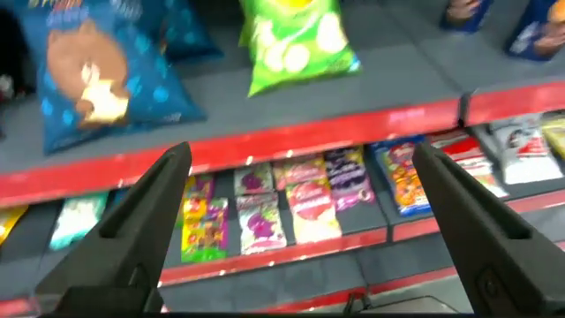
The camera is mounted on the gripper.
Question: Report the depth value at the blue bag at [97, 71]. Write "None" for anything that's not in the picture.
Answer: It's roughly 12.9 inches from the lens.

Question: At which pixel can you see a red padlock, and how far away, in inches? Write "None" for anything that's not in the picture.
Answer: None

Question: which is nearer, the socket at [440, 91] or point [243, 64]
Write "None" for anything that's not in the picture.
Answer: None

